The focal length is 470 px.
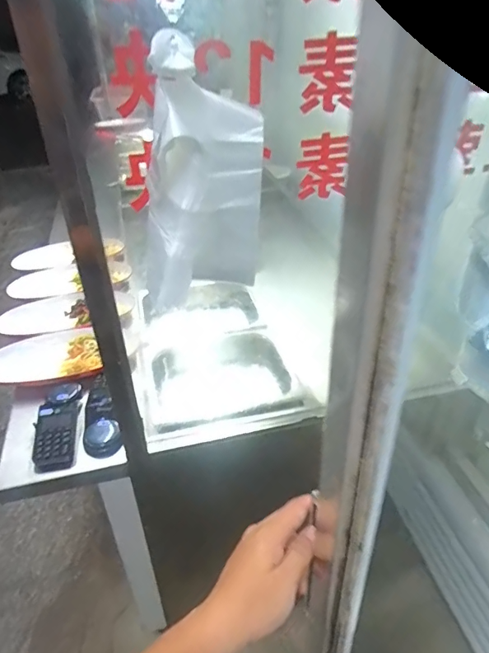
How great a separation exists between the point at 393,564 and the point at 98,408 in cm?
97.2

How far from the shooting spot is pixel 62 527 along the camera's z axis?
159.1 cm

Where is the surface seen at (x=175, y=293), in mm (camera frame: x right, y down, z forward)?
(-89, -42, 606)

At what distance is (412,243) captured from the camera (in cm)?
21.3

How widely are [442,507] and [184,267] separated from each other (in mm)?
1021

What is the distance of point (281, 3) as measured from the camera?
0.52 meters

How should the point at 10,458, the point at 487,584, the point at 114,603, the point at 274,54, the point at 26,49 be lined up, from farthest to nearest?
the point at 114,603, the point at 487,584, the point at 10,458, the point at 274,54, the point at 26,49

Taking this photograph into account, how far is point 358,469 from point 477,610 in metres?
1.06

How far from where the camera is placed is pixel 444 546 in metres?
1.20

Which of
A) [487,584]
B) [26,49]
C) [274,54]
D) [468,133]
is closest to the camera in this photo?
[26,49]

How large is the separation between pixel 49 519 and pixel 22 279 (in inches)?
32.88

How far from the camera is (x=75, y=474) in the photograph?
84.7 cm

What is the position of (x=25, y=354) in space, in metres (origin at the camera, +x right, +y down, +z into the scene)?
(-0.503, 0.065, 1.075)

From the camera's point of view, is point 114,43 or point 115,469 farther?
point 115,469

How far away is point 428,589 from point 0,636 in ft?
3.98

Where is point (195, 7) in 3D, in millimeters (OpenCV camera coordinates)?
(-52, -337, 497)

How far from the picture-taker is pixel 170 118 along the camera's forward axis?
0.50m

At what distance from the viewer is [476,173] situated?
2.264ft

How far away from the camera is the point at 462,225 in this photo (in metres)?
0.72

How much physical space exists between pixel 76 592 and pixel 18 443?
788 millimetres

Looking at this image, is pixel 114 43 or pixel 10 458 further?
pixel 10 458

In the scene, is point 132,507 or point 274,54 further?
point 132,507

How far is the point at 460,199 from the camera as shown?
0.71m
